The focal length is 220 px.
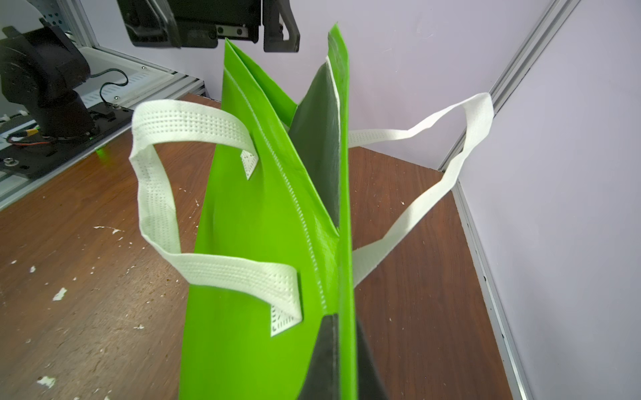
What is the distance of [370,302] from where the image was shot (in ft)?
1.08

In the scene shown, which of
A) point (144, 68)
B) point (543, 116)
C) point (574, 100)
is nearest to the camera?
point (574, 100)

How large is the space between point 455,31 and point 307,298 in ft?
1.88

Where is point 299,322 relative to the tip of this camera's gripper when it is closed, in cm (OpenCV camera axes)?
(-1.3, 0.0, 0.3)

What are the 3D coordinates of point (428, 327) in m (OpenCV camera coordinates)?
(0.146, 0.174, 0.327)

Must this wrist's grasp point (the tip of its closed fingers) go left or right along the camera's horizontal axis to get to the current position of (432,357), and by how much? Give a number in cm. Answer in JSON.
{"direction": "right", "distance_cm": 13.9}

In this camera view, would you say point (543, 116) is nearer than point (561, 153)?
No

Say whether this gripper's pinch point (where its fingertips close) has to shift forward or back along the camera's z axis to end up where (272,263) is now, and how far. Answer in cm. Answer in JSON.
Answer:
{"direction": "forward", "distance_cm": 1.9}

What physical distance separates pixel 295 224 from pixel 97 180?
432mm

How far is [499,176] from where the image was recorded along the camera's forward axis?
442 mm

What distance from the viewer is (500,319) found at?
35.4 cm

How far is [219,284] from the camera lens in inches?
4.94

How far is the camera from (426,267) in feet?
1.30

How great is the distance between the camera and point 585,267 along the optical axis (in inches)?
10.76

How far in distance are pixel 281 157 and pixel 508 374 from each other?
40.9 cm

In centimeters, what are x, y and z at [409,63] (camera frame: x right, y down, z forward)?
(18.2, -28.7, 50.2)

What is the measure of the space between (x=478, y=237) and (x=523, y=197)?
0.11 metres

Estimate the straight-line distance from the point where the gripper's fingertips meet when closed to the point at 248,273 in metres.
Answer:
0.05

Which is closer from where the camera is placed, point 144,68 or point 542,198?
point 542,198

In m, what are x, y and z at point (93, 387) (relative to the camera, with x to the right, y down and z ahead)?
(-0.225, 0.166, 0.214)

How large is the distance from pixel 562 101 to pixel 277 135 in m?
0.47

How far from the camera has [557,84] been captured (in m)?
0.38

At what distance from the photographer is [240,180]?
0.17 meters

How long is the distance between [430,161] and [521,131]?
23.5cm

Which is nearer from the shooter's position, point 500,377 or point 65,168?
point 500,377

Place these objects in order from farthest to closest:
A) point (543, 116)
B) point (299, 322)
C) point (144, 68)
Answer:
point (144, 68), point (543, 116), point (299, 322)

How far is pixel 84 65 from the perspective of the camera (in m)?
0.36
